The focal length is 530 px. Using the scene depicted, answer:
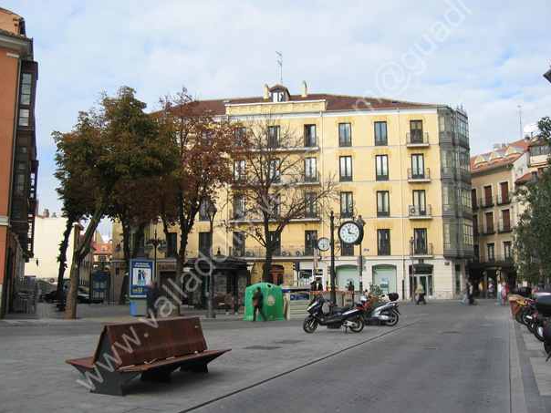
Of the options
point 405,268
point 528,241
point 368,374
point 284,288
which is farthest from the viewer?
point 405,268

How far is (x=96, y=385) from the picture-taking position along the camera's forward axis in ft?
27.0

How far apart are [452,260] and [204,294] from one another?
89.8 feet

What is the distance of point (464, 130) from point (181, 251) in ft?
124

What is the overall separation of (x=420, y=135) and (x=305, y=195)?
839 inches

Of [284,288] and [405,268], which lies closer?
[284,288]

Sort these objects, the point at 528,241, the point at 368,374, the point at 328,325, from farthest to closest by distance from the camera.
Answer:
the point at 528,241 → the point at 328,325 → the point at 368,374

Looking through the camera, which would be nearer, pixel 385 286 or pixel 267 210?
pixel 267 210

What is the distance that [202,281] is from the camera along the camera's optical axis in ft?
113

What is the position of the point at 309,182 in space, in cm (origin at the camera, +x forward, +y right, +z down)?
(3971, 254, -176)

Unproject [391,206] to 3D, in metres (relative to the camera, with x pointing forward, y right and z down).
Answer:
(51.07, 11.11, 0.00)

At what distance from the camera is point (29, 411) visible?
7037mm

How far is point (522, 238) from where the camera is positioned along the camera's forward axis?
925 inches

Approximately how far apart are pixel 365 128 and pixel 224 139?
27.2m

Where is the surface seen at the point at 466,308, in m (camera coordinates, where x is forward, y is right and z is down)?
(34.07, 12.18, 6.51)

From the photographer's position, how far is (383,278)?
50.5 meters

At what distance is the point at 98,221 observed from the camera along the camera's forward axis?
25.2m

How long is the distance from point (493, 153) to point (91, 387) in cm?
6753

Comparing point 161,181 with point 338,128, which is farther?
point 338,128

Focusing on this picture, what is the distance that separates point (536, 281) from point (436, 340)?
36.9 feet

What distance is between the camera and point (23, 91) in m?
25.4

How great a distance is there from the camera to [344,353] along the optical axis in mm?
13091

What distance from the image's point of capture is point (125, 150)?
2262cm
